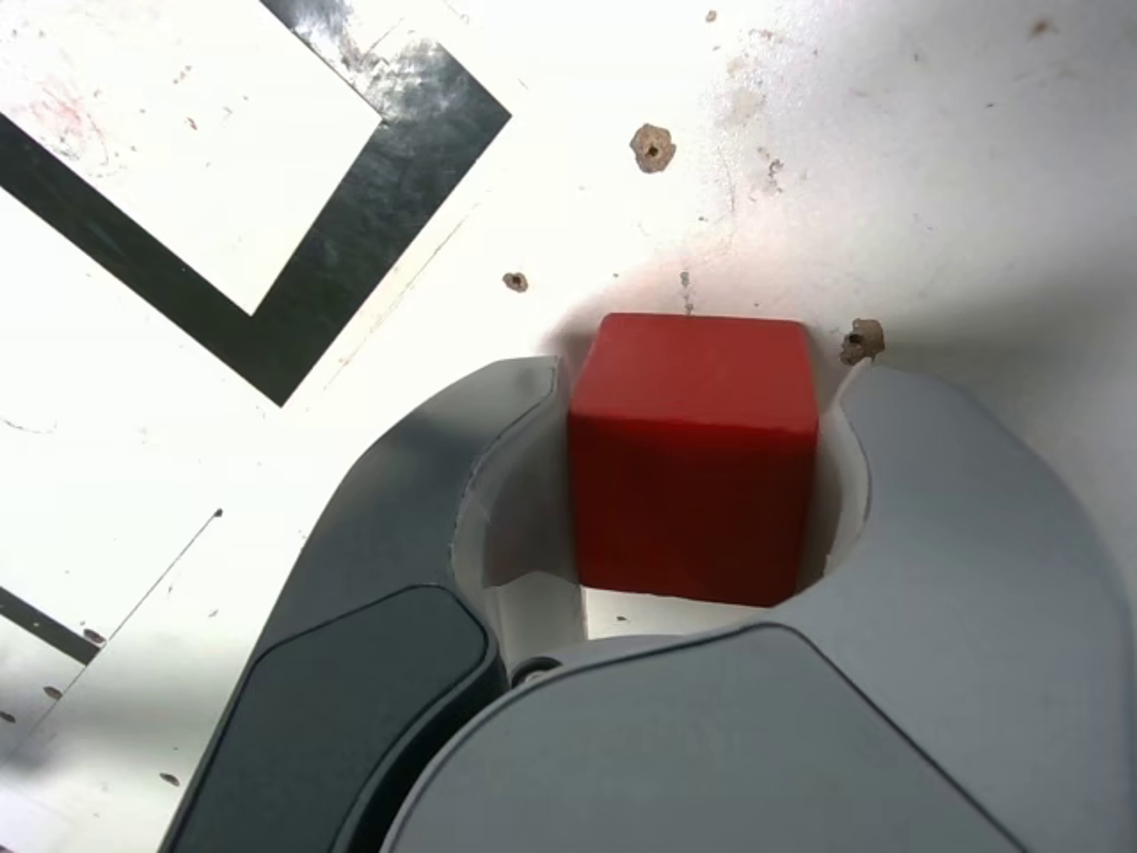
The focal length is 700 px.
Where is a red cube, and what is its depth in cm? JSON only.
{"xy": [693, 413], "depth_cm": 10.8}
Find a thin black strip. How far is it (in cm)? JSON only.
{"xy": [445, 119], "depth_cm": 13.0}
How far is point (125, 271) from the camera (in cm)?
16.6
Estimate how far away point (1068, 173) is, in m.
0.112
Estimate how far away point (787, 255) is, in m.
0.130
